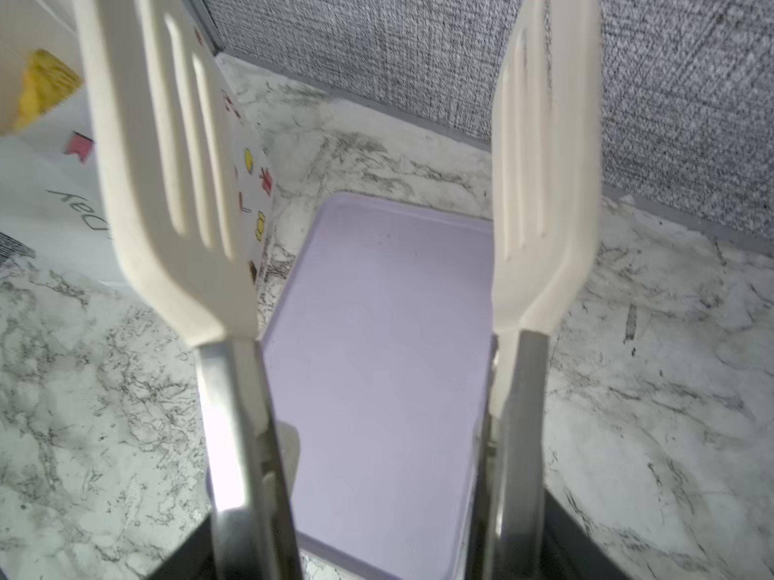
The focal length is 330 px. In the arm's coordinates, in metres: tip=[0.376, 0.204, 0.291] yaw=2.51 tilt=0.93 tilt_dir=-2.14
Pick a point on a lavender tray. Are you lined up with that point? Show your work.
Lavender tray: pixel (377, 341)
Where the gripper would land, going straight down: (412, 454)
Gap right in the image: about -0.038 m
Gap up in the image: about 0.112 m
Image right, in the arm's axes = (cos(yaw), sin(yaw)) = (cos(2.51), sin(2.51)) = (-0.807, 0.590)
Image up, in the arm's axes = (-sin(yaw), cos(yaw)) = (-0.590, -0.807)
Move = gap right * image right + gap up * image up = -0.038 * (-0.807, 0.590) + 0.112 * (-0.590, -0.807) = (-0.035, -0.113) m
Target = tip + move = (0.376, 0.204) + (-0.035, -0.113) = (0.341, 0.091) m
Length of the move = sqrt((-0.035)^2 + (-0.113)^2) = 0.118 m
Lined up (within 0.02 m)? 0.118 >= 0.02, so no
